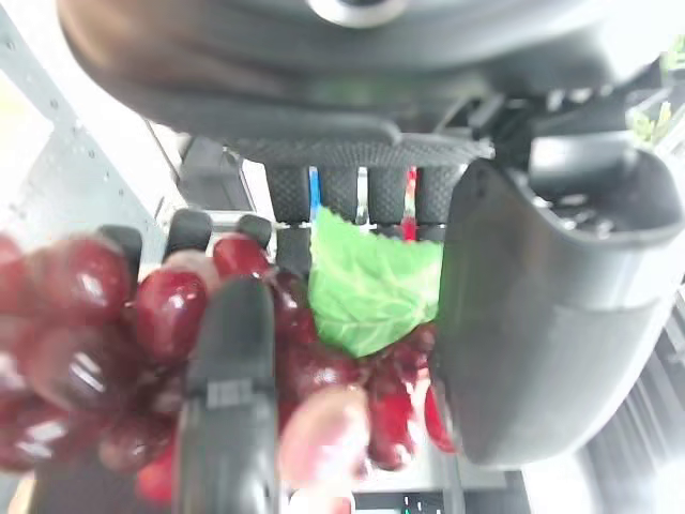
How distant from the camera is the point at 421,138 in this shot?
0.206 ft

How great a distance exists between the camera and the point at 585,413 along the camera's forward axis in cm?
6.6

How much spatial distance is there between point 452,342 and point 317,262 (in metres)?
0.053

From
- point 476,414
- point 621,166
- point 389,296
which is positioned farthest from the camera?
point 389,296

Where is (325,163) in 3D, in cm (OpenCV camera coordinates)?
(-0.9, -2.8, 8.8)

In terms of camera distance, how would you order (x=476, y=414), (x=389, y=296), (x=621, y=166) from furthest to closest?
(x=389, y=296) > (x=476, y=414) > (x=621, y=166)

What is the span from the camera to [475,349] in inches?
2.82

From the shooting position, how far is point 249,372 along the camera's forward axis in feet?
0.271

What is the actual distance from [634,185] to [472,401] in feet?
0.178

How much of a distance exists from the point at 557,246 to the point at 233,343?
7.7cm

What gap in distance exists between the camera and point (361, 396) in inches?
4.38

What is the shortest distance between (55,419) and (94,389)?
0.046 ft

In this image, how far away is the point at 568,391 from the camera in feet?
0.205

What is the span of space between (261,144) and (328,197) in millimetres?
61

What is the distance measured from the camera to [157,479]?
0.101 metres

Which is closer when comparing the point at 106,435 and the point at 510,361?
the point at 510,361

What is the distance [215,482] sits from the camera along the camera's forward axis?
0.234 ft

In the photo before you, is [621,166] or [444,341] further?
[444,341]

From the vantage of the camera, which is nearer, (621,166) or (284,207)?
(621,166)

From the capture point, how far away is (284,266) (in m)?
0.130

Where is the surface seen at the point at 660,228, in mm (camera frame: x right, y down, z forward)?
(47, -6, 50)

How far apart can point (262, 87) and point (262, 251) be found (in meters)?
0.089

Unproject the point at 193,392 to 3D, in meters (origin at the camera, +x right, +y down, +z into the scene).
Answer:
(-0.040, 0.031, 0.080)
